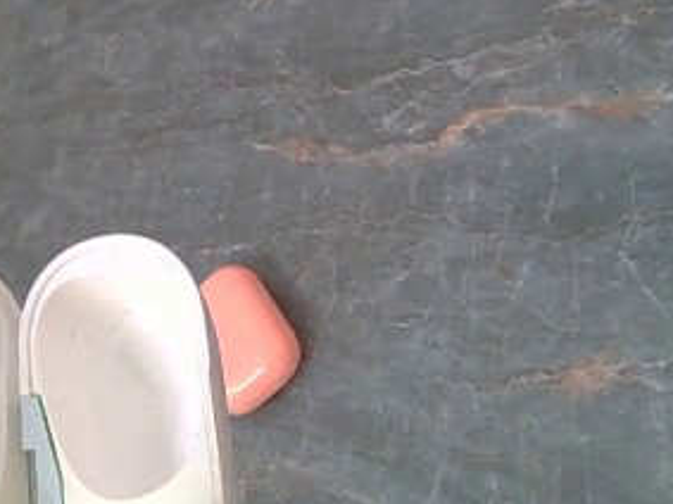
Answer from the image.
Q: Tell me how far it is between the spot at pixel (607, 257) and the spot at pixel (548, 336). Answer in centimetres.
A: 3 centimetres.
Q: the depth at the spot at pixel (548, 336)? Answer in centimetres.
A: 33 centimetres.
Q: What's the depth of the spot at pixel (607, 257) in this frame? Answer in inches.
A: 13 inches.
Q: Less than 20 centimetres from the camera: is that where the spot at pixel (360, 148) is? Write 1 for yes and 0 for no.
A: 0
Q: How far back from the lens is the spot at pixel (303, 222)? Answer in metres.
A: 0.40 metres.
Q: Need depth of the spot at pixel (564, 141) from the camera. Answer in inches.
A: 14 inches.
